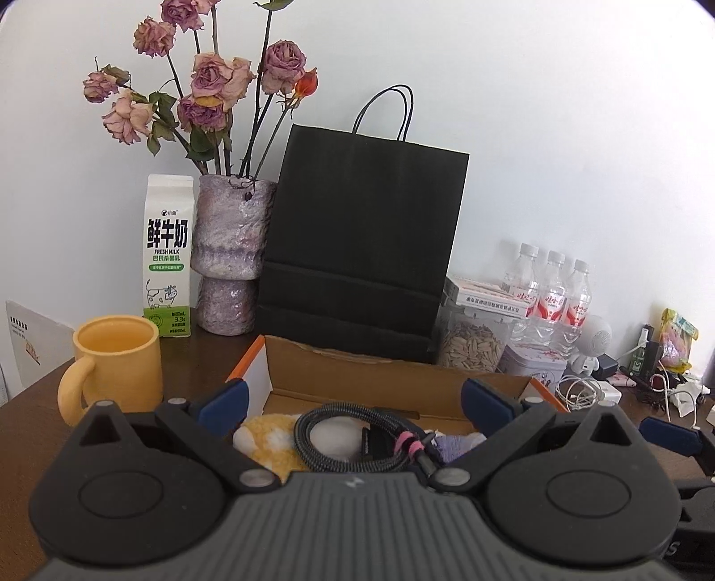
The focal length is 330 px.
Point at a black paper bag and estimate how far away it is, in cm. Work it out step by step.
Pixel: (362, 250)
Opposite edges: (275, 199), (453, 233)
Size in the image = sqrt((453 - 275)**2 + (233 - 199)**2) = 181 px
Actual size ~ 24.6 cm
Distance from the camera = focal length * actual size / size in the image = 330 * 24.6 / 181 = 44.9 cm
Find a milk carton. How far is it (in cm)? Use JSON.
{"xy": [169, 255], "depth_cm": 40.3}
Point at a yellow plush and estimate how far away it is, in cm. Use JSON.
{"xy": [268, 440], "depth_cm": 21.3}
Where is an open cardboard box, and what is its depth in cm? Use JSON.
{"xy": [358, 371], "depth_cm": 35.6}
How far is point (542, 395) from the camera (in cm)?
32.7
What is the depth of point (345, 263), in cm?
45.2
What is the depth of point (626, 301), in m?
0.56
